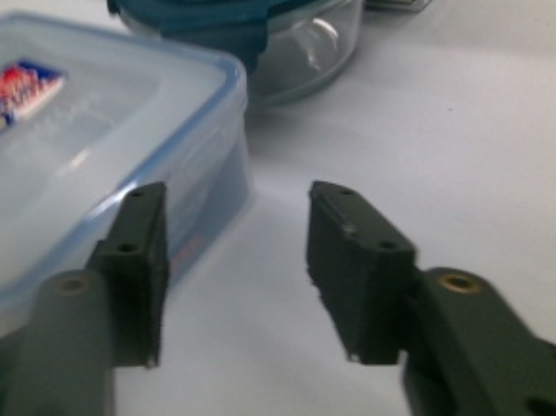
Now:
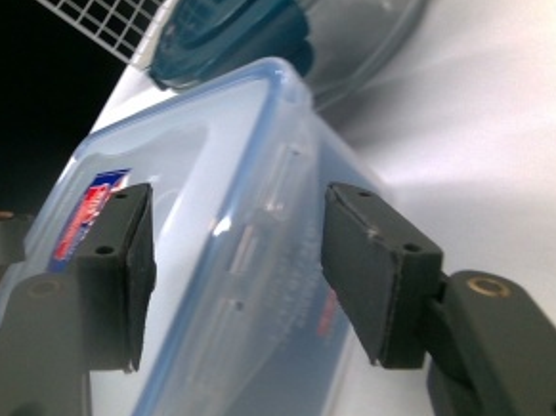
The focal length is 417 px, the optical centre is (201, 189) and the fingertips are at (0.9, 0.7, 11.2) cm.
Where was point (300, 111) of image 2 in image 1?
[238, 111]
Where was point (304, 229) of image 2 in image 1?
[198, 194]
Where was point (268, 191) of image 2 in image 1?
[192, 159]
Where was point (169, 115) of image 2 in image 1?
[121, 48]
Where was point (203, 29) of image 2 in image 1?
out of view
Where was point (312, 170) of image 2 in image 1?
[224, 156]
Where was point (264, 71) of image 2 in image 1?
[226, 67]
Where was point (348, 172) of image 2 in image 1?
[238, 169]
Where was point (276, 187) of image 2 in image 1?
[198, 158]
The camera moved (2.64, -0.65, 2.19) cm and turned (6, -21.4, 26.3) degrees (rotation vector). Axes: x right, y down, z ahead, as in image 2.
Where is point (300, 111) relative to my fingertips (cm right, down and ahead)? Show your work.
Match in image 1: (238, 111)
Lens distortion: small
Corrected for the turn = (238, 111) rotated by (-6, 21.4, -26.3) degrees = (367, 103)
Shift in x = 367 − 300 = 67 px
Pixels from centre = 367 − 201 = 166 px
Depth = (focal length × move right − pixels from centre × move ahead) ÷ shift = (417 × 2.64 − 166 × 2.19) ÷ 67 = (1100.88 − 363.54) ÷ 67 = 737.34 ÷ 67 = 11.0 cm
Right of the camera = (x − centre x) × depth ÷ focal length = (300 − 201) × 11.0 ÷ 417 = 2.6 cm
Down from the camera = (y − centre y) × depth ÷ focal length = (111 − 189) × 11.0 ÷ 417 = -2.1 cm
Offset = (right, down, depth) − fingertips = (2.6, -2.1, 11.0) − (0.9, 0.7, 11.2) = (1.7, -2.8, -0.2) cm
Between the fingers? no
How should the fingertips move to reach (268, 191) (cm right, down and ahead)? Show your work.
Match in image 1: (192, 159)
Lens distortion: small
Corrected for the turn = (192, 159) rotated by (-6, 21.4, -26.3) degrees = (345, 172)
Shift in x = 345 − 268 = 77 px
Pixels from centre = 345 − 201 = 144 px
Depth = (focal length × move right − pixels from centre × move ahead) ÷ shift = (417 × 2.64 − 144 × 2.19) ÷ 77 = (1100.88 − 315.36) ÷ 77 = 785.52 ÷ 77 = 10.2 cm
Right of the camera = (x − centre x) × depth ÷ focal length = (268 − 201) × 10.2 ÷ 417 = 1.6 cm
Down from the camera = (y − centre y) × depth ÷ focal length = (191 − 189) × 10.2 ÷ 417 = 0.0 cm
Offset = (right, down, depth) − fingertips = (1.6, 0.0, 10.2) − (0.9, 0.7, 11.2) = (0.7, -0.7, -1.0) cm
Between the fingers? yes
